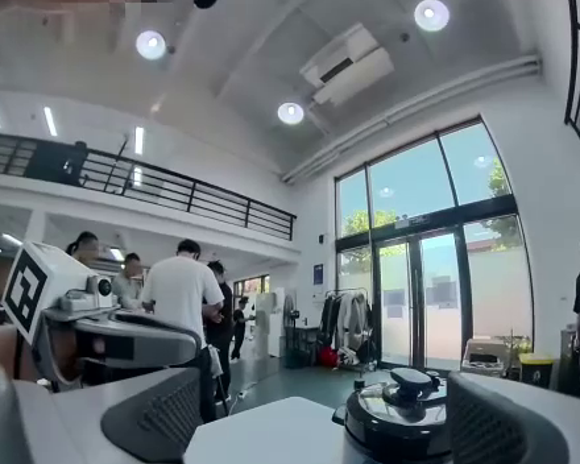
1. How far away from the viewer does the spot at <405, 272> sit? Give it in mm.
About 3591 mm.
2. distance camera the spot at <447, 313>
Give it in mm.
About 2668 mm.
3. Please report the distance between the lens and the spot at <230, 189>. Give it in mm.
About 5546 mm.
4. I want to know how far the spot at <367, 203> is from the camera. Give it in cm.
About 488.6 cm.
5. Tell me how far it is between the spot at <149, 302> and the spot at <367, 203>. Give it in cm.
About 480.7 cm.
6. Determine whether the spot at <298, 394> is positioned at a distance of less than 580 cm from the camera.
Yep.
